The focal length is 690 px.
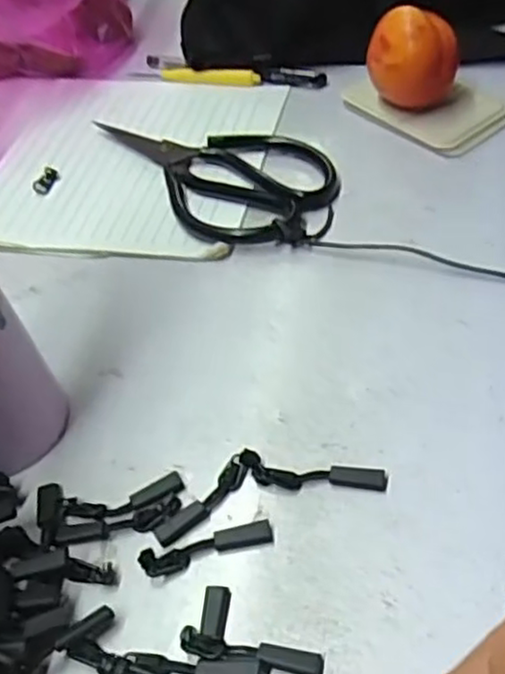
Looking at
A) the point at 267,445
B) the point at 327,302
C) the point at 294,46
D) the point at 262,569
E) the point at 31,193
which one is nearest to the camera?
the point at 262,569

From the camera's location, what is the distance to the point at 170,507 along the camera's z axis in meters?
0.300

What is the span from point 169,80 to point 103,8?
0.079 metres

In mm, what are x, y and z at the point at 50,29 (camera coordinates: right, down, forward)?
(-142, -217, 526)

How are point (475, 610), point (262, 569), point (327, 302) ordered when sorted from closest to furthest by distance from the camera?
point (475, 610) → point (262, 569) → point (327, 302)

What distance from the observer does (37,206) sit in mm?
459

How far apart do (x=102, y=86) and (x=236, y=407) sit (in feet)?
1.088

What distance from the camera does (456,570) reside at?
0.264 m

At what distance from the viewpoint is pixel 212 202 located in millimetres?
442

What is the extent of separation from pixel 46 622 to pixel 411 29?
37.7 cm

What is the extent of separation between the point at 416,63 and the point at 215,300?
194 millimetres

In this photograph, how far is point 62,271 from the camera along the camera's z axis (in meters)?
0.419

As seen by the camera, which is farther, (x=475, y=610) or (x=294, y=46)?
(x=294, y=46)

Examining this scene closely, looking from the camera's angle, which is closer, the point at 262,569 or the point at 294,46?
the point at 262,569

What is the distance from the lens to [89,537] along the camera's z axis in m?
0.296

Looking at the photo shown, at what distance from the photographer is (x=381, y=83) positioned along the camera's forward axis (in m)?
0.457

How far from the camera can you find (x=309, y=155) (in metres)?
0.458

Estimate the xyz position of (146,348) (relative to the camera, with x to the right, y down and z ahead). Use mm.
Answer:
(-56, 7, 375)

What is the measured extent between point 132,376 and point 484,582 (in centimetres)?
19.7

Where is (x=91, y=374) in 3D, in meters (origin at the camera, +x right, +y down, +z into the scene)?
(-0.082, 0.020, 0.362)

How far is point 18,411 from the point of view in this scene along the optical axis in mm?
327

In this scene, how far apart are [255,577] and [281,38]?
403 millimetres

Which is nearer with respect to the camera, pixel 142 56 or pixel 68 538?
pixel 68 538
